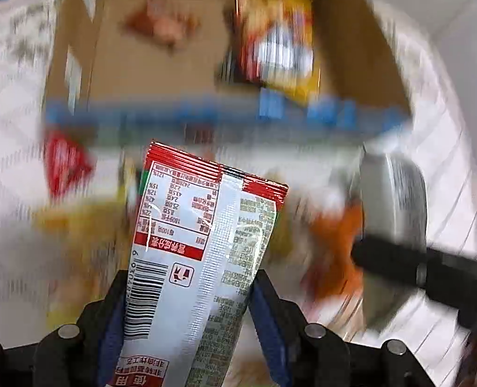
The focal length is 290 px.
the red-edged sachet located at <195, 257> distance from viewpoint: 10.6 cm
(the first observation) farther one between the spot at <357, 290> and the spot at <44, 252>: The spot at <357, 290>
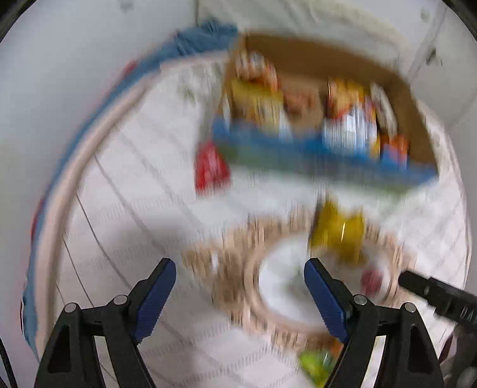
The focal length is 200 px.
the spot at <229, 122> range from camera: 27.8 cm
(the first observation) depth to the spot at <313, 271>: 31.9 cm
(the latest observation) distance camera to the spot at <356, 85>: 31.4 cm
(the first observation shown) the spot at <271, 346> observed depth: 8.5 cm
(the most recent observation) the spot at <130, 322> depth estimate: 5.5 cm
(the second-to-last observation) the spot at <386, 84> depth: 28.9 cm
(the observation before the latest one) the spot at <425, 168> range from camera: 36.8 cm
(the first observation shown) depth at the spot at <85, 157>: 26.2 cm
